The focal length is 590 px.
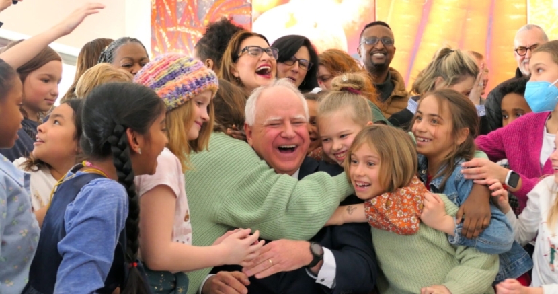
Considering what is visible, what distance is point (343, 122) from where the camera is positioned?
119 inches

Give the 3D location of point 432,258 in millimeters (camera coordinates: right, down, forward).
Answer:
(699, 508, 2680)

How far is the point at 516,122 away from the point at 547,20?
3212 mm

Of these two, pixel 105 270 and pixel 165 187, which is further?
pixel 165 187

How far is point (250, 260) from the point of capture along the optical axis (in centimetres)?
258

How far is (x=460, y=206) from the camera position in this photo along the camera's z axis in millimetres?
2738

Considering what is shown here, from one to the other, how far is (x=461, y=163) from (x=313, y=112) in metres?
0.91

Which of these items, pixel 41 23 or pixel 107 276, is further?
pixel 41 23

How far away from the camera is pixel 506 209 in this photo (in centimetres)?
277

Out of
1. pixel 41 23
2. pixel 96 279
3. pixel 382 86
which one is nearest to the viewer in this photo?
pixel 96 279

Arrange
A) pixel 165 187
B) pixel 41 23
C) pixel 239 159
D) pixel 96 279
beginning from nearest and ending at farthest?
pixel 96 279 → pixel 165 187 → pixel 239 159 → pixel 41 23

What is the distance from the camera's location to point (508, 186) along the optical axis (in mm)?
2898

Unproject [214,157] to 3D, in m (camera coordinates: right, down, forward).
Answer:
(-0.30, 0.05, 2.70)

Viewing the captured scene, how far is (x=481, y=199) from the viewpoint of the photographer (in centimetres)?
265

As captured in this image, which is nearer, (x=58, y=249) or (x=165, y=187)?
(x=58, y=249)

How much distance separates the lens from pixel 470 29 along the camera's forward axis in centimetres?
634

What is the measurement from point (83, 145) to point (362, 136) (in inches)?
51.3

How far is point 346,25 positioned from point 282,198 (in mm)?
4535

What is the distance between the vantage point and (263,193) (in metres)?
2.62

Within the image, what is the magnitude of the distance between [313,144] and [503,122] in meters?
1.44

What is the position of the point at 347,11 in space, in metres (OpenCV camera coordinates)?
(0.78, -1.55, 6.77)

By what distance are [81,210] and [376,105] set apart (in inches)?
87.5

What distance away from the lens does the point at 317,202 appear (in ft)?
8.65
